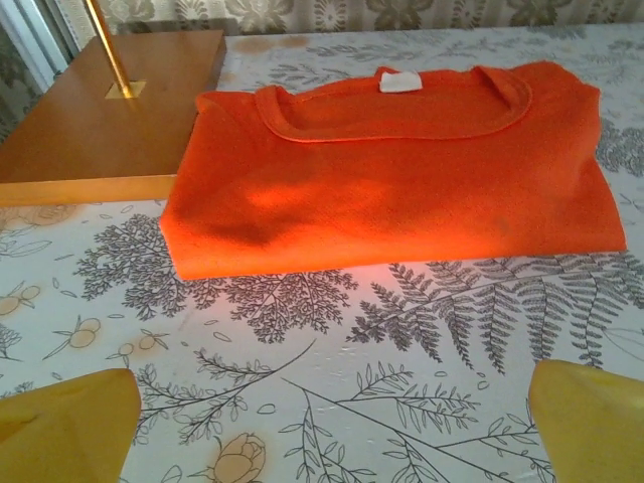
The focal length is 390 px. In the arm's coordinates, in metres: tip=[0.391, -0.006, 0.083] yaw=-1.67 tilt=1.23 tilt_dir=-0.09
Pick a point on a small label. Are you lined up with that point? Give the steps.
Small label: at (400, 81)
Going straight down, the gripper lands at: (335, 463)
Offset right in the image: about 0.046 m
Offset up in the image: about 0.208 m
Image right, in the arm's axes = (cos(yaw), sin(yaw)) = (cos(-1.67), sin(-1.67)) = (-0.099, -0.995)
Image up, in the arm's axes = (-sin(yaw), cos(yaw)) = (0.995, -0.099)
Move = offset right * image right + offset up * image up = 0.046 * (-0.099, -0.995) + 0.208 * (0.995, -0.099) = (0.202, -0.066) m
Goal = tip + move = (0.391, -0.006) + (0.202, -0.066) = (0.593, -0.072) m
Length of the move = sqrt(0.202^2 + (-0.066)^2) = 0.213 m
Lined up (within 0.02 m)? 0.213 >= 0.02, so no
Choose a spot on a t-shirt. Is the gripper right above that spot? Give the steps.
T-shirt: at (345, 173)
Going straight down, the gripper lands at: (335, 463)
Offset right in the image: about 0.007 m
Offset up in the image: about 0.114 m
Image right, in the arm's axes = (cos(yaw), sin(yaw)) = (cos(-1.67), sin(-1.67)) = (-0.099, -0.995)
Image up, in the arm's axes = (-sin(yaw), cos(yaw)) = (0.995, -0.099)
Move = offset right * image right + offset up * image up = 0.007 * (-0.099, -0.995) + 0.114 * (0.995, -0.099) = (0.113, -0.018) m
Goal = tip + move = (0.391, -0.006) + (0.113, -0.018) = (0.504, -0.024) m
Length of the move = sqrt(0.113^2 + (-0.018)^2) = 0.114 m
Lined up (within 0.02 m)? 0.114 >= 0.02, so no
